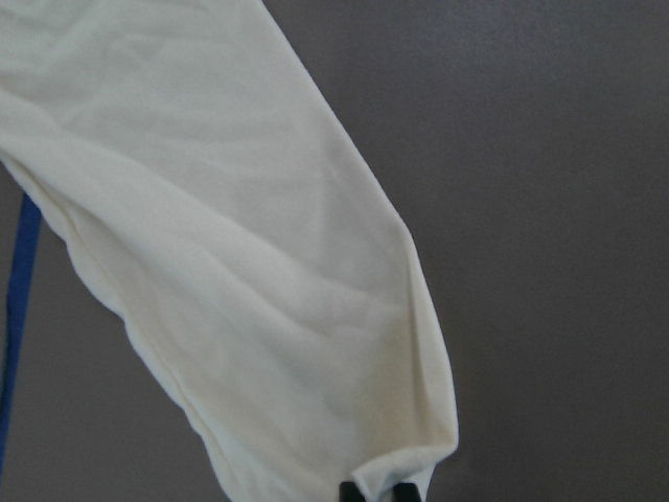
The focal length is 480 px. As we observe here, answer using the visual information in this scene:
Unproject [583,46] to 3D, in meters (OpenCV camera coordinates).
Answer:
(0.081, -0.066, 0.158)

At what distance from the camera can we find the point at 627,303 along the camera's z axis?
15.7 cm

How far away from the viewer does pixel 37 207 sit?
192 millimetres

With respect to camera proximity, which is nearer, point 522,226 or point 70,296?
point 522,226

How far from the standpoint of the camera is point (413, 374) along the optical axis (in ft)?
0.547

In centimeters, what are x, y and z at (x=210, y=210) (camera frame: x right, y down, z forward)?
(-4.6, -1.4, 17.8)

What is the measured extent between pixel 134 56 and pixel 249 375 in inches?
5.02

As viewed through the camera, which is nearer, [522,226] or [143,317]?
[522,226]

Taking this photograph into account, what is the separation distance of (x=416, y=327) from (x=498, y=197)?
0.052 m

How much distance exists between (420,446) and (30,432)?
15.4 cm

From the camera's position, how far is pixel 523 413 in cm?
16.2

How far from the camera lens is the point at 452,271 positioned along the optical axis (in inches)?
6.52

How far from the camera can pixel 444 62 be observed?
0.541 feet

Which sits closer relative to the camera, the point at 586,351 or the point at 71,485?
the point at 586,351

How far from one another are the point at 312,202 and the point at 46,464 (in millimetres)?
150

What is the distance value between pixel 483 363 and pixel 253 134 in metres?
0.114

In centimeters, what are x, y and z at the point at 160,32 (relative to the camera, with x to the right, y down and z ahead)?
(-6.6, -8.1, 18.1)

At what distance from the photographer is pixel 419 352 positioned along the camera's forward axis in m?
0.166

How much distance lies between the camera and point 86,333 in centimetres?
18.9

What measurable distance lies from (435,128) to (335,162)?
0.036 m

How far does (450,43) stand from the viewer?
0.540ft
